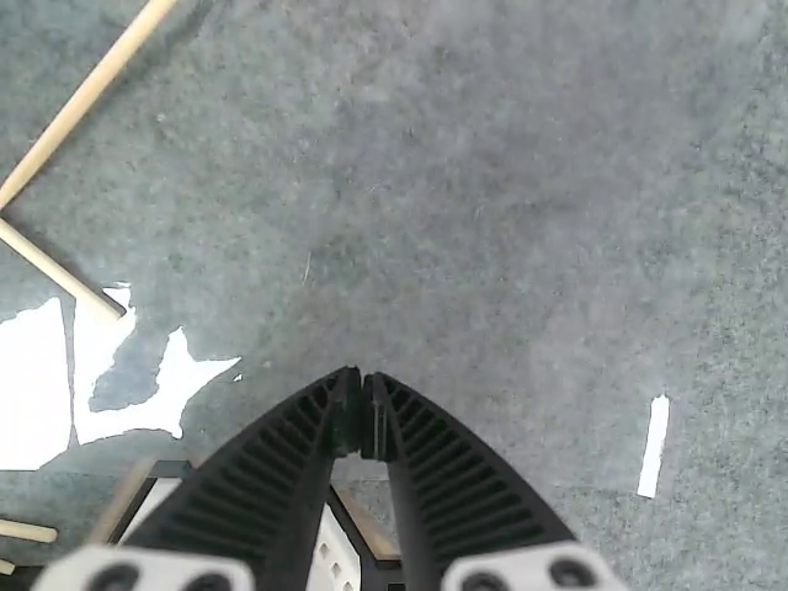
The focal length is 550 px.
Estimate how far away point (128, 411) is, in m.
0.230
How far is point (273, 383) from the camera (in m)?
0.235
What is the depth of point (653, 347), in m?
0.252
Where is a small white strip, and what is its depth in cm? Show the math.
Pixel: (653, 447)
Opposite edges: (646, 496), (662, 394)
Span in the image = √((662 - 646)² + (496 - 394)²) = 103 px
Physical span ≈ 5.2 cm
Distance from the camera = focal length · physical span / span in the image = 550 · 5.2 / 103 = 27.8 cm
